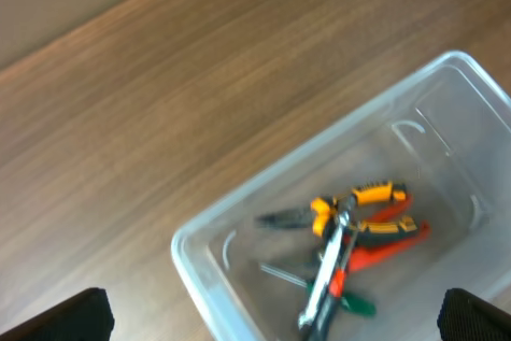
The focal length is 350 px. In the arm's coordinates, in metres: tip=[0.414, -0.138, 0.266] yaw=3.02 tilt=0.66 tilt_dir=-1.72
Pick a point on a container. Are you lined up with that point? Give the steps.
Container: at (441, 136)
Spot straight below the gripper: (271, 267)
Error right in the image ≈ 0.194 m
Error up in the image ≈ 0.147 m
Image right, in the arm's axes = (cos(yaw), sin(yaw)) = (cos(3.02), sin(3.02)) = (-0.993, 0.121)
Image up, in the arm's axes = (-sin(yaw), cos(yaw)) = (-0.121, -0.993)
Move = error right × image right + error up × image up = 0.194 × (-0.993, 0.121) + 0.147 × (-0.121, -0.993) = (-0.210, -0.122) m
Goal = tip + move = (0.414, -0.138) + (-0.210, -0.122) = (0.204, -0.260) m
Length of the move = √((-0.210)² + (-0.122)²) = 0.243 m
Lined up (within 0.02 m)? 0.243 ≥ 0.02, so no
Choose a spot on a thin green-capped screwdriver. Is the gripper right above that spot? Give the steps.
Thin green-capped screwdriver: at (355, 304)
Spot straight below the gripper: (271, 267)
Error right in the image ≈ 0.084 m
Error up in the image ≈ -0.036 m
Image right, in the arm's axes = (cos(yaw), sin(yaw)) = (cos(3.02), sin(3.02)) = (-0.993, 0.121)
Image up, in the arm's axes = (-sin(yaw), cos(yaw)) = (-0.121, -0.993)
Move = error right × image right + error up × image up = 0.084 × (-0.993, 0.121) + (-0.036) × (-0.121, -0.993) = (-0.079, 0.046) m
Goal = tip + move = (0.414, -0.138) + (-0.079, 0.046) = (0.335, -0.092) m
Length of the move = √((-0.079)² + 0.046²) = 0.091 m
Lined up (within 0.02 m)? 0.091 ≥ 0.02, so no
